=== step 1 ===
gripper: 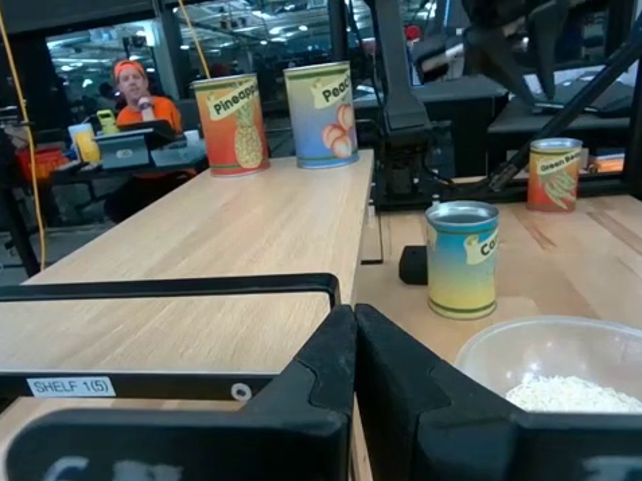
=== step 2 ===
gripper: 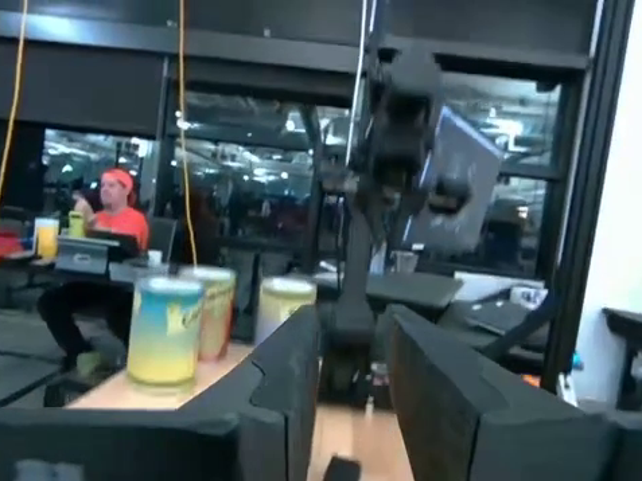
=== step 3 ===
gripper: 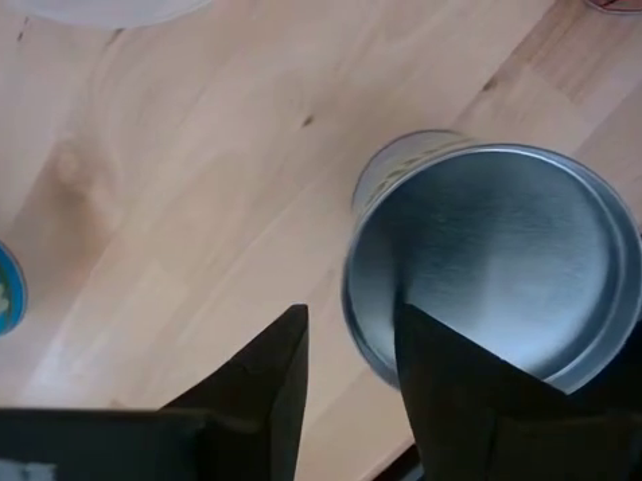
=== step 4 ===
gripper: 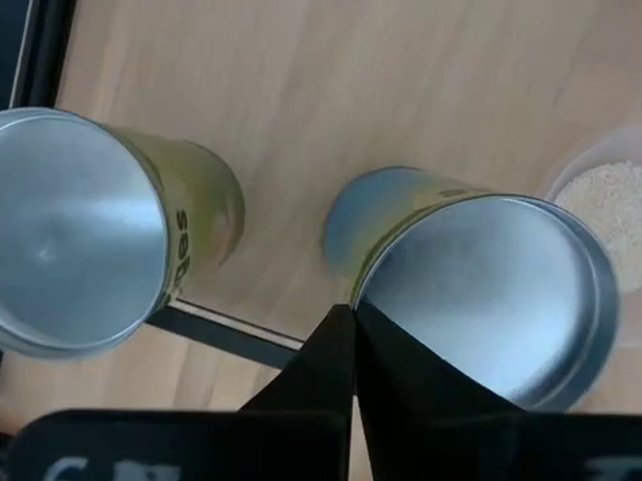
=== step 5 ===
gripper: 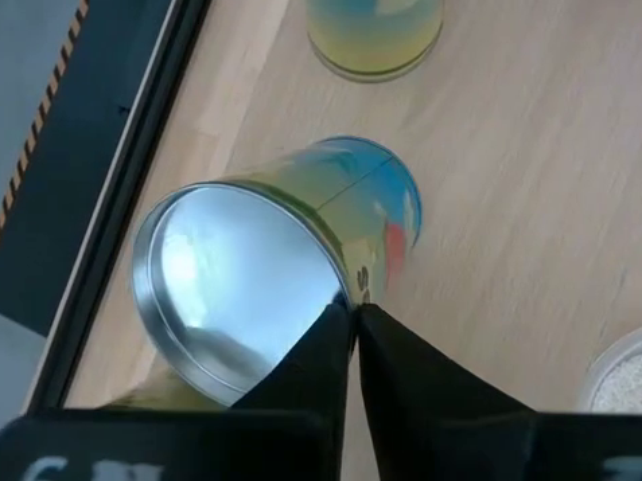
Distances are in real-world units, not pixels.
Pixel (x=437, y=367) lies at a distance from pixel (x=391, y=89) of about 6.9 in.
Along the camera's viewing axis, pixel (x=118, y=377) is 15.0 in out.
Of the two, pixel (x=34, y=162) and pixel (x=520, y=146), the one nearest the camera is pixel (x=520, y=146).
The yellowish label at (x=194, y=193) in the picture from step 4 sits 5.7 in from the camera.
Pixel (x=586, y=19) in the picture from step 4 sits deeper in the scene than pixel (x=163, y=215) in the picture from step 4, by 8.3 in.
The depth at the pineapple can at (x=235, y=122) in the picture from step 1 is 17.6 in.
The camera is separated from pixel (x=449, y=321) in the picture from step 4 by 5.1 in.
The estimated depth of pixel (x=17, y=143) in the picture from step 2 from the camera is 130.9 in.
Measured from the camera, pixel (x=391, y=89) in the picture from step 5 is 8.5 in away.
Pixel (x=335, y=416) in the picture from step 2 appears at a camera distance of 28.6 in.
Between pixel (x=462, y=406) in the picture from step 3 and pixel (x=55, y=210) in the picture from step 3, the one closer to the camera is pixel (x=462, y=406) in the picture from step 3.
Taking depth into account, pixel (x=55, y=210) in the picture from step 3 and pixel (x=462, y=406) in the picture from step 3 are 8.5 in apart.
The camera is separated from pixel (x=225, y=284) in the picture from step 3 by 8.7 in.
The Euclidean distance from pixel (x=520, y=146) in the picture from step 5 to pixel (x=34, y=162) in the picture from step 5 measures 60.3 in.
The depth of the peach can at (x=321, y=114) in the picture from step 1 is 16.9 in.
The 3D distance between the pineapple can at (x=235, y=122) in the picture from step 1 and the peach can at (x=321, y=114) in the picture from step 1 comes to 3.6 in.
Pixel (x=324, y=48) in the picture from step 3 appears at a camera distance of 7.3 in.
